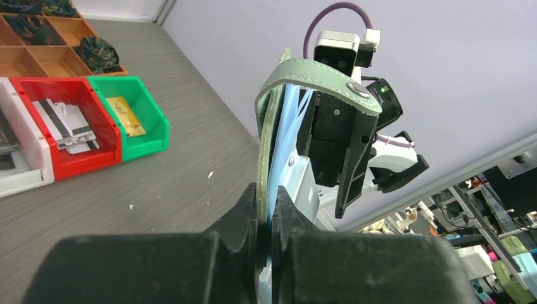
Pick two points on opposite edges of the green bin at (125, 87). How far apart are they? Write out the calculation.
Real span ≈ 18.7 cm
Edge pixels: (118, 76), (150, 153)
Apparent span = √((150 − 118)² + (153 − 76)²) = 83 px
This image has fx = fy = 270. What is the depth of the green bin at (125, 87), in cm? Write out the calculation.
Depth = focal length × real span / apparent span = 270 × 18.7 / 83 = 60.8 cm
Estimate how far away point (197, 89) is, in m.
0.911
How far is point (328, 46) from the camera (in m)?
0.267
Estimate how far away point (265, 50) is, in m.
0.877
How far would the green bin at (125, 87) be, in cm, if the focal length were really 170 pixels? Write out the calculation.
Depth = focal length × real span / apparent span = 170 × 18.7 / 83 = 38.3 cm
